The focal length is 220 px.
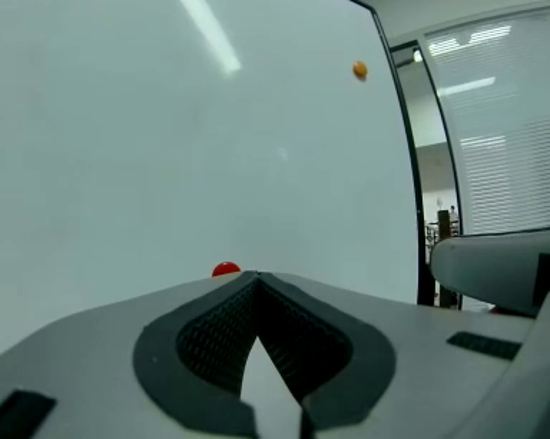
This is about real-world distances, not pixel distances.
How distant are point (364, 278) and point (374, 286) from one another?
0.079ft

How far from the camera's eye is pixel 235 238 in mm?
224

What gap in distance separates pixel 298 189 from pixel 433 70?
1511 millimetres

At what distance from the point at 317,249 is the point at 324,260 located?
0.057 ft

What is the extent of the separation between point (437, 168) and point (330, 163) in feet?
4.494

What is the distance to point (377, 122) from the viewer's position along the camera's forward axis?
307mm

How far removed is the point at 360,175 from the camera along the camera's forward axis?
0.941 ft

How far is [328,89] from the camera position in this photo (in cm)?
27.3

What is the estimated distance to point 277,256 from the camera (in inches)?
9.46

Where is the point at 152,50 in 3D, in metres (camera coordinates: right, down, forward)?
(-0.146, -0.196, 0.181)

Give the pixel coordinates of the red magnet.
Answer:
(225, 269)

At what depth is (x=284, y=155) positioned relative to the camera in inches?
9.64

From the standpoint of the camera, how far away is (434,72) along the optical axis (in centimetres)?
99.9

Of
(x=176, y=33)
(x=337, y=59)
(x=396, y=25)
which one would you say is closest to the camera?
(x=176, y=33)

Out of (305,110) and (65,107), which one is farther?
(305,110)

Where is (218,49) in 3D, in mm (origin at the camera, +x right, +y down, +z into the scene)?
(-70, -214, 212)

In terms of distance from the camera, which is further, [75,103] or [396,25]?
[396,25]

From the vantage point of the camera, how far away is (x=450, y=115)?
38.97 inches
